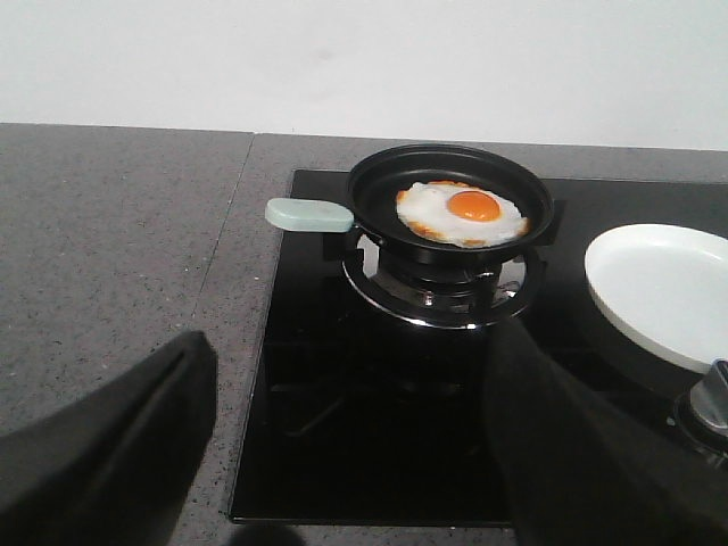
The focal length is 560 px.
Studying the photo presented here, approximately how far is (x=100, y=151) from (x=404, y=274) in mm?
418

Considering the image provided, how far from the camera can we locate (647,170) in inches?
27.49

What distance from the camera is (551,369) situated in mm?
95

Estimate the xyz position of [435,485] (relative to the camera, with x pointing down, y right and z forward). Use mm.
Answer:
(142, 42, 340)

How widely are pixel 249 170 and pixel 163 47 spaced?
17.7 cm

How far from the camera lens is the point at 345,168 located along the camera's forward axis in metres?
0.659

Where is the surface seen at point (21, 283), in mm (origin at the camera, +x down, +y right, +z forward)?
(28, -289, 476)

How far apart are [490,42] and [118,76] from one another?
446 millimetres

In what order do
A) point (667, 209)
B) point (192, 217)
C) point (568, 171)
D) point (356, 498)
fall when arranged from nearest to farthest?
point (356, 498) < point (192, 217) < point (667, 209) < point (568, 171)

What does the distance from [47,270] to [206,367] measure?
454 millimetres

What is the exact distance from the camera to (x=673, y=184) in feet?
2.182

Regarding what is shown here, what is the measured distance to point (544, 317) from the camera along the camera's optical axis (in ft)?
1.522

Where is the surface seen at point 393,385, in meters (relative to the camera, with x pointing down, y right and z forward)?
(0.096, 0.020, 0.400)

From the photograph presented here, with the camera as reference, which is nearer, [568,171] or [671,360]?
[671,360]

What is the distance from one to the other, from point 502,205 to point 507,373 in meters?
0.373

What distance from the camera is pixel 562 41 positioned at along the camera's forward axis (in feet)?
2.190

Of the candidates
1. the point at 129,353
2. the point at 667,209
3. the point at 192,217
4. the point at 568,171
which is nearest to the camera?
the point at 129,353

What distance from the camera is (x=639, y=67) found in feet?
2.263

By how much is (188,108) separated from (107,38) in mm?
114

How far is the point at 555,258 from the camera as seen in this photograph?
532 millimetres

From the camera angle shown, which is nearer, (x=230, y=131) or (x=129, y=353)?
(x=129, y=353)

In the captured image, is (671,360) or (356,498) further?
(671,360)

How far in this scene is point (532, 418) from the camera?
0.097m
